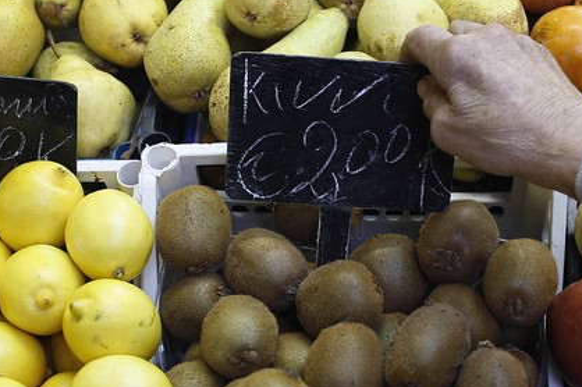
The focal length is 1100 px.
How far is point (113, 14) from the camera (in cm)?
85.5
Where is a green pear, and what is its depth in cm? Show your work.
Location: (293, 42)
Opposite edges: (209, 113), (343, 14)
Span in pixels = √((343 - 209)² + (113 - 14)²) = 167 px
Actual span ≈ 12.5 cm
Distance from the camera = focal length × actual span / span in pixels = 1100 × 12.5 / 167 = 82.3 cm
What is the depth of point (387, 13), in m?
0.807
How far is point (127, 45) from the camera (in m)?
0.862
